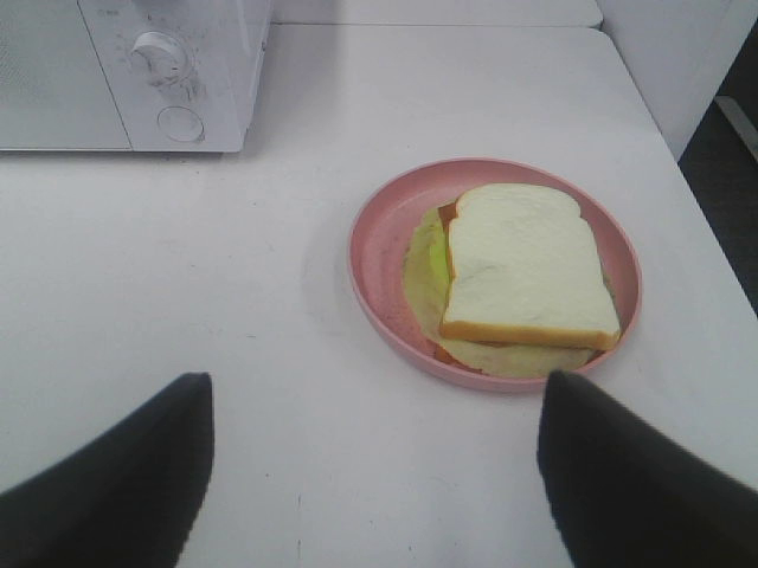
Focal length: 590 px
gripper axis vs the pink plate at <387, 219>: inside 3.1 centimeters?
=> No
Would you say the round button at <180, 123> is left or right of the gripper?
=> left
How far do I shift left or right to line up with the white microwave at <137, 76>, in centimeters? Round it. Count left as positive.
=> 17
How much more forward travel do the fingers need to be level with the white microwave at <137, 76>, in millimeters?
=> 355
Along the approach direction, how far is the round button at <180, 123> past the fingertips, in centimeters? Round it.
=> 40
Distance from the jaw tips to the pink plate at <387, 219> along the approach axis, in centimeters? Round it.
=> 35
